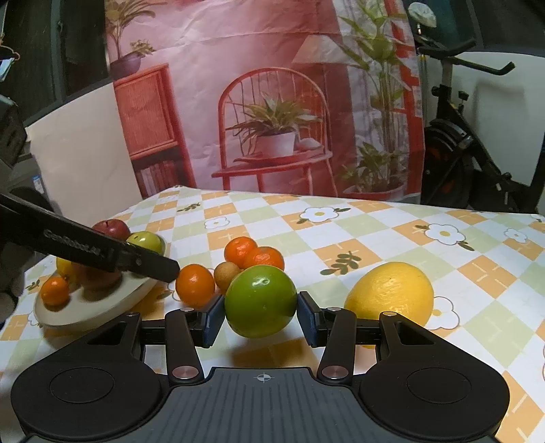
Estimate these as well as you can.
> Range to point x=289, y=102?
32 in, roughly.
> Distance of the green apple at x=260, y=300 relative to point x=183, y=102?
33 in
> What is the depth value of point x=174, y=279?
It's about 7 in away.
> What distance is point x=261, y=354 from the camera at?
That's 7 in.
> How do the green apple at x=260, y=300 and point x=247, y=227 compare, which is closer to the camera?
The green apple at x=260, y=300, I think.
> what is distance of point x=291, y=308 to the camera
5 in.
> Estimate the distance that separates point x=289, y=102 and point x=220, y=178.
Roughly 15 in in a straight line.
